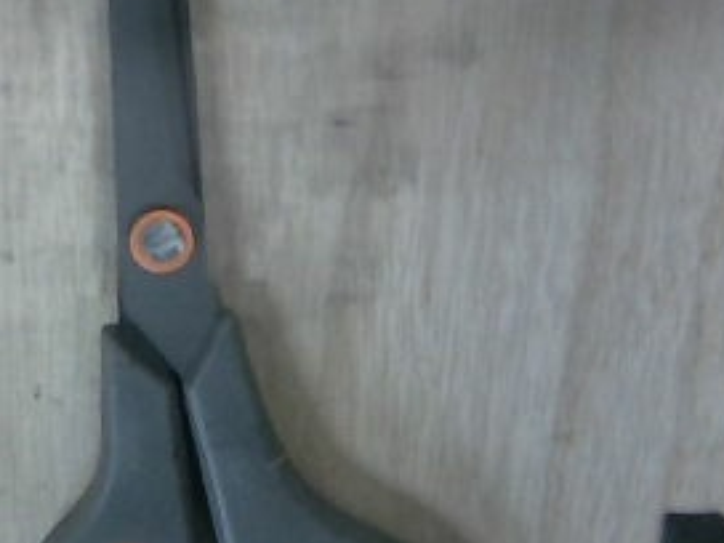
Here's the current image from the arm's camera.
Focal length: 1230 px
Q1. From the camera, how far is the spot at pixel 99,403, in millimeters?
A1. about 215 mm

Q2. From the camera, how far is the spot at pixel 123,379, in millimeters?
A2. about 206 mm

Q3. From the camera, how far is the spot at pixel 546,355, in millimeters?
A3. about 227 mm

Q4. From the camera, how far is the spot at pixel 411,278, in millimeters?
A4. about 218 mm

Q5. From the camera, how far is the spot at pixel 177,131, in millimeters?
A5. about 196 mm

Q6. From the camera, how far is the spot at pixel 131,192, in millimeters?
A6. about 198 mm

